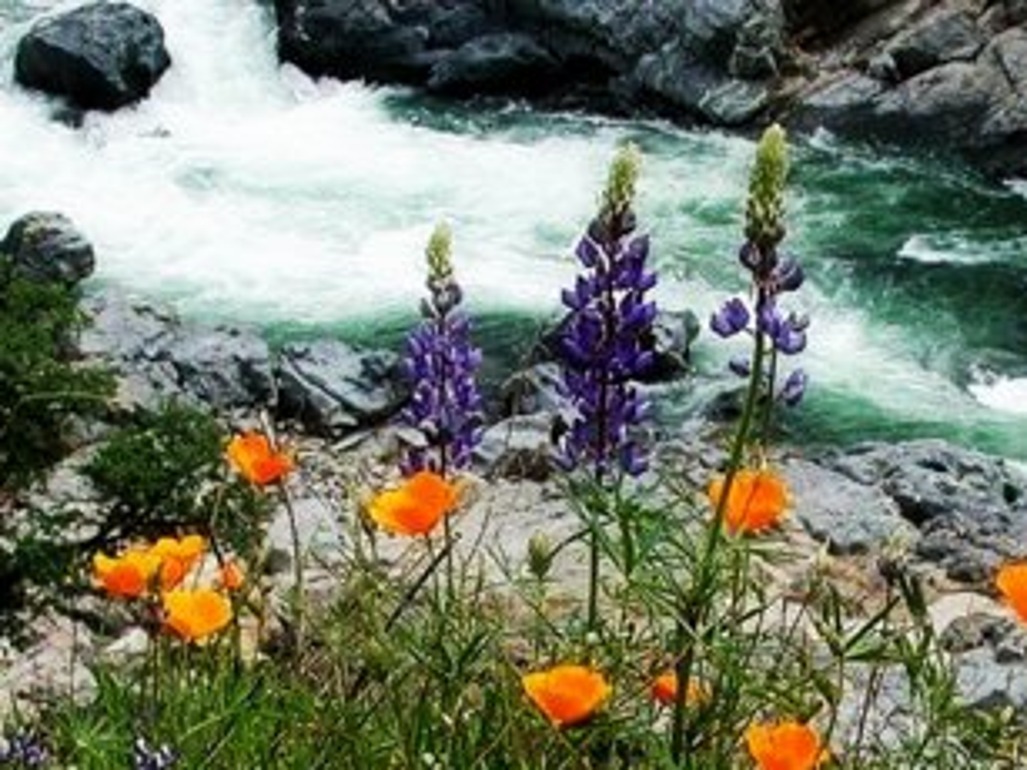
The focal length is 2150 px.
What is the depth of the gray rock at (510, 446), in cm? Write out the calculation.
Edge pixels: (476, 450), (554, 450)
Actual size ≈ 34.9 cm
Size in pixels = 554 - 476 = 78 px
Distance from the camera = focal length · actual size / size in pixels = 2150 · 34.9 / 78 = 962.0 cm
